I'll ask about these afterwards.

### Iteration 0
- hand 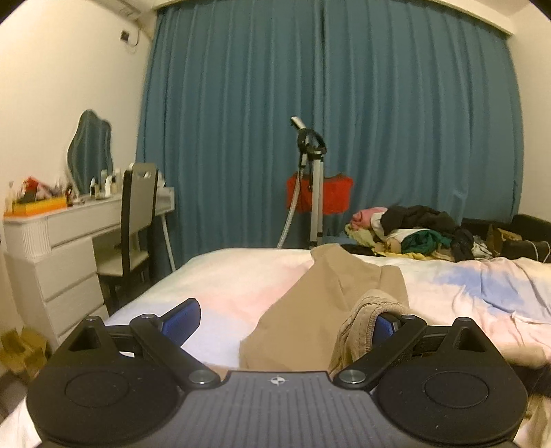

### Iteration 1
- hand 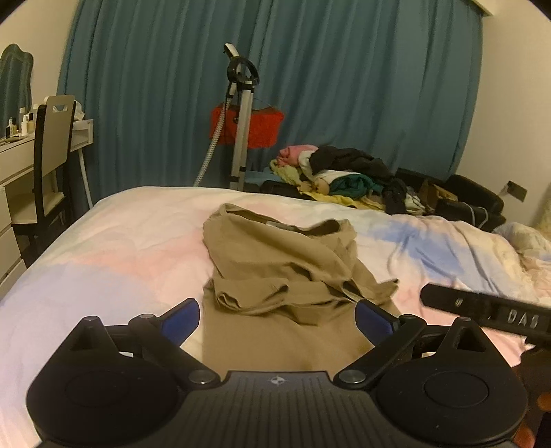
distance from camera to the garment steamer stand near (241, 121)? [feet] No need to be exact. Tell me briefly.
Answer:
From the lens, the garment steamer stand near (241, 121) is about 3 feet away.
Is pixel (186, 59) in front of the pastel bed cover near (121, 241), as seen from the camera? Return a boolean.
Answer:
false
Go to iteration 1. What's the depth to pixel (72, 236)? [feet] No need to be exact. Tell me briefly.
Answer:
Pixel (72, 236) has a depth from the camera of 1 foot.
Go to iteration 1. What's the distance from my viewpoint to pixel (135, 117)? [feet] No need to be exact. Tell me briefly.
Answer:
The estimated depth of pixel (135, 117) from the camera is 4 feet.
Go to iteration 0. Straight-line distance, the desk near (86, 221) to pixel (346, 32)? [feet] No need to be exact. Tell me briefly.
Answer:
The actual distance between the desk near (86, 221) and pixel (346, 32) is close to 7 feet.
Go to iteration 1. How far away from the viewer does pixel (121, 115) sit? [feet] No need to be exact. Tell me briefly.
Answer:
Along the camera's viewing axis, pixel (121, 115) is 4 feet out.
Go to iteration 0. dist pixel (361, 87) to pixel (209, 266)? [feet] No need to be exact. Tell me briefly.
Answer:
The vector from pixel (361, 87) to pixel (209, 266) has a length of 5 feet.
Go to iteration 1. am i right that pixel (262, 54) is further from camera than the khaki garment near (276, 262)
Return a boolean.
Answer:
true
